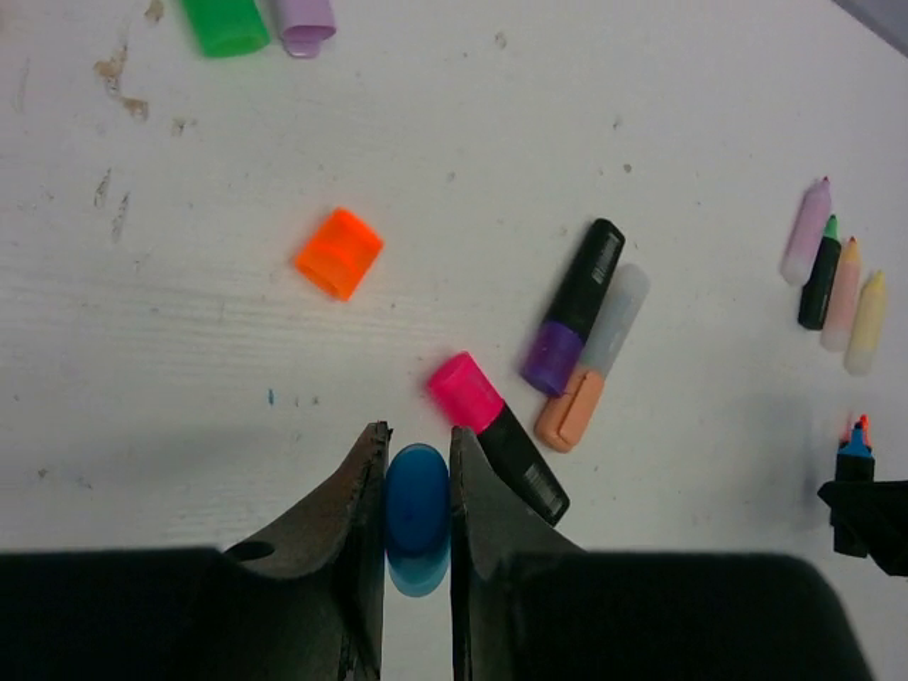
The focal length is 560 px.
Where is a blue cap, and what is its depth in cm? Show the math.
Location: (417, 514)
Edges: (418, 443), (418, 596)
Size in pixels = 596 - 443 = 153 px
Actual size ≈ 3.4 cm
Distance from the camera = focal length * actual size / size in pixels = 560 * 3.4 / 153 = 12.4 cm
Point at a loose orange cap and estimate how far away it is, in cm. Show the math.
Location: (339, 253)
Edges: (315, 284), (364, 219)
Size in pixels = sqrt((364 - 315)^2 + (284 - 219)^2) = 81 px
Actual size ≈ 3.4 cm
Distance from the camera = focal length * actual size / size in pixels = 560 * 3.4 / 81 = 23.5 cm
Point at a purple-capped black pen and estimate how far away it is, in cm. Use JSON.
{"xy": [575, 307], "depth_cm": 29.3}
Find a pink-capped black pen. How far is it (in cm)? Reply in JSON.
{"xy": [495, 440], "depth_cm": 26.2}
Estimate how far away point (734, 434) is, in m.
0.391
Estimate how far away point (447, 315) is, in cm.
26.8
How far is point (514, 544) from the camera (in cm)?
7.7
